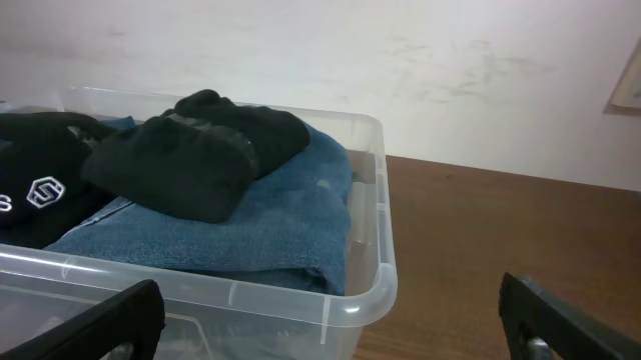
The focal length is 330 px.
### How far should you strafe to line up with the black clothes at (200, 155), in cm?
8.3 cm left

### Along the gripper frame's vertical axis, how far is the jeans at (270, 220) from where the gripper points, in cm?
3.9 cm down

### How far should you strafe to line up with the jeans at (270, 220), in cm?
3.0 cm left

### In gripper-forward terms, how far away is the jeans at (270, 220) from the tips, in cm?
10.5 cm

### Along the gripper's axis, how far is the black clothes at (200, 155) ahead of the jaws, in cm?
14.2 cm

